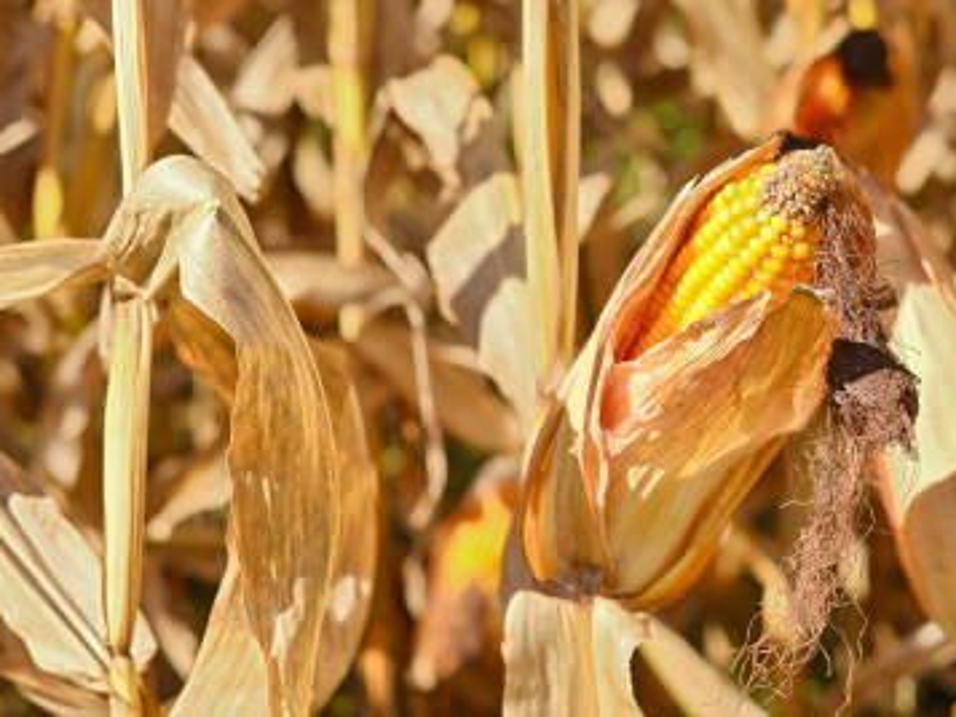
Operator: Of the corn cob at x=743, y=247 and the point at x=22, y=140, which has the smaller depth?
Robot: corn cob at x=743, y=247
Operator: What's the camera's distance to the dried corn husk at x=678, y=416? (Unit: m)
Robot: 1.16
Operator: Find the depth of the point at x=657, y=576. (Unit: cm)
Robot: 121
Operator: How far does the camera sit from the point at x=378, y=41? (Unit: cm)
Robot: 155
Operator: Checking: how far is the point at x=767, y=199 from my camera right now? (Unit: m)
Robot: 1.10
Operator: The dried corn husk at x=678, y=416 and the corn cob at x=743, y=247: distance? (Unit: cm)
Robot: 8
